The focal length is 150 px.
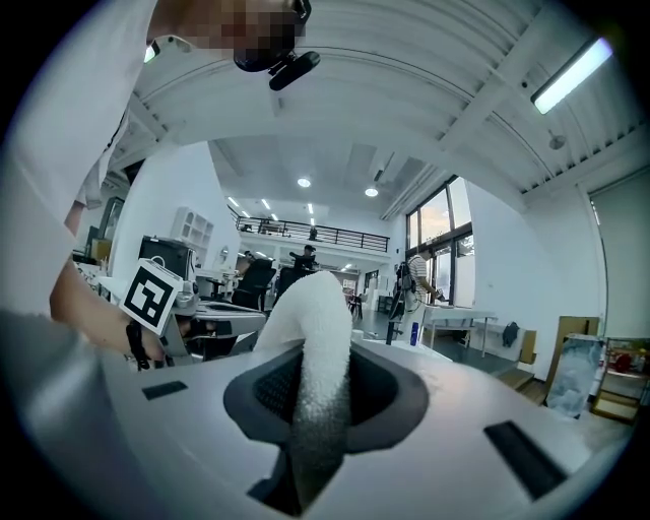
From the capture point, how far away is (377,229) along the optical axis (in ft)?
27.289

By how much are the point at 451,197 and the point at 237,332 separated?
20.262ft

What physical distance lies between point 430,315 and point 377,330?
6.352 ft

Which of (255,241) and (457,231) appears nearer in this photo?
(457,231)

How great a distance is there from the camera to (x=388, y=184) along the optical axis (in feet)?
21.321

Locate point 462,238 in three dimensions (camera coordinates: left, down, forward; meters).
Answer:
(-3.929, -0.649, 3.610)

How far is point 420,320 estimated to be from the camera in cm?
209.1

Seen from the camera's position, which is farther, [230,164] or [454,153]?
[230,164]

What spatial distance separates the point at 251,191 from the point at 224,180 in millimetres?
1685

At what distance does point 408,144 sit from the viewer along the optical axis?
4.698 feet

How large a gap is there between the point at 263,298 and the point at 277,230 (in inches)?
272.01

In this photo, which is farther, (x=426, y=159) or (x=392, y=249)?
(x=392, y=249)

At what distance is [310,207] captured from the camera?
27.203 feet

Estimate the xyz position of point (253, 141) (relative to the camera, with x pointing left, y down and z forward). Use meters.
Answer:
(3.108, -4.923, 5.022)

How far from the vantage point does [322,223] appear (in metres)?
8.628

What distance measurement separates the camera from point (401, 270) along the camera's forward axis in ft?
7.682

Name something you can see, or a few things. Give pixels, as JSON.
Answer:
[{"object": "cloth", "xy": [313, 349]}]

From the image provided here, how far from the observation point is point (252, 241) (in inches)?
290.59
